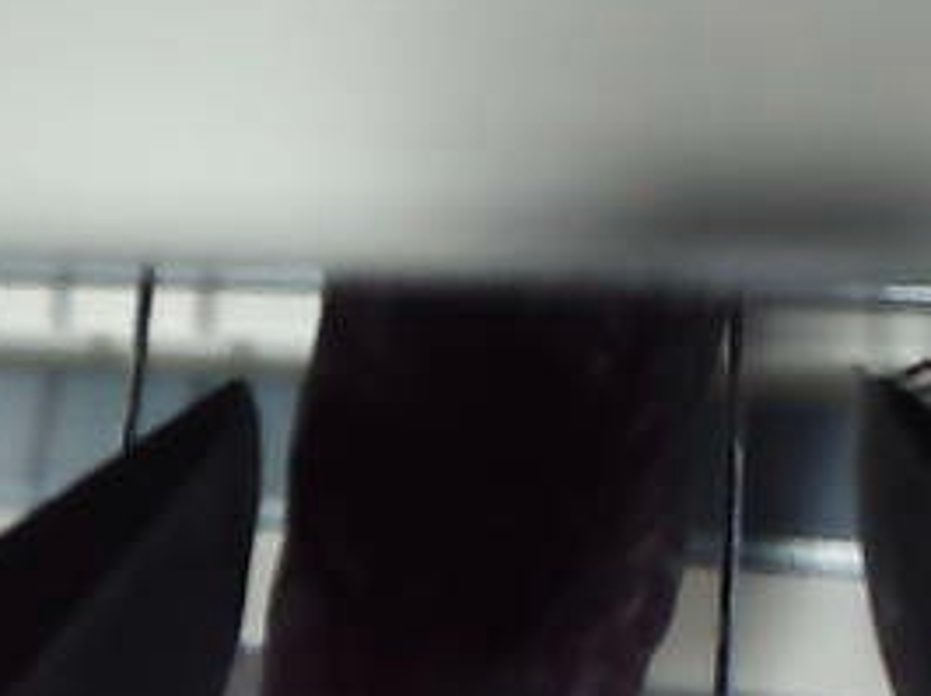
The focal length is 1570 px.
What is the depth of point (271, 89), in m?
0.097
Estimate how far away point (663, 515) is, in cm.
13.2
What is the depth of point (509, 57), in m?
0.094
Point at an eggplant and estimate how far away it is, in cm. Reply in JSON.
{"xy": [477, 613], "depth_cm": 12.6}
